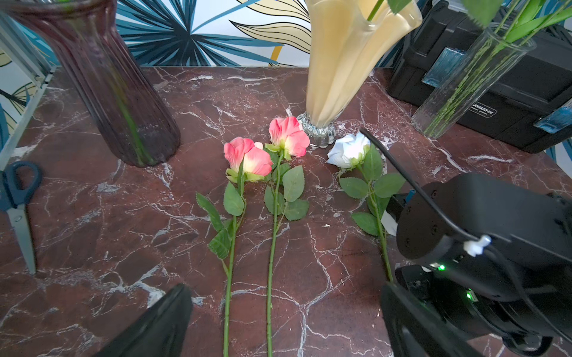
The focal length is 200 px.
Query: If a perception system reported the purple vase's side relative to the gripper in the camera view with left and right swapped by a bug, which side would it report, right or left?
Result: right
Query: A hand reaching in from which edge of the photo is more likely to knock the purple vase, right or left?
Result: left
